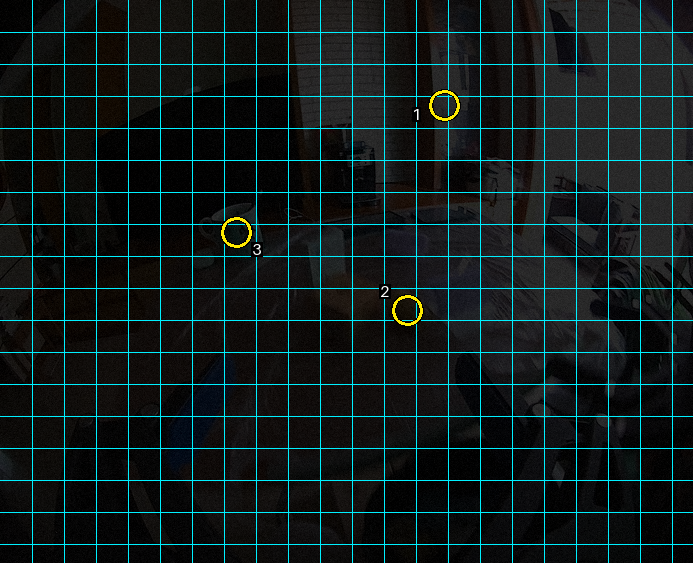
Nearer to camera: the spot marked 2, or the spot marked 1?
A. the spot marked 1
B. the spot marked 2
B

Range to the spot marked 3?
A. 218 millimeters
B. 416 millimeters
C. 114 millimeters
B

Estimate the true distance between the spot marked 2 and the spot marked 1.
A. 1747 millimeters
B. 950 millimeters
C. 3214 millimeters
A

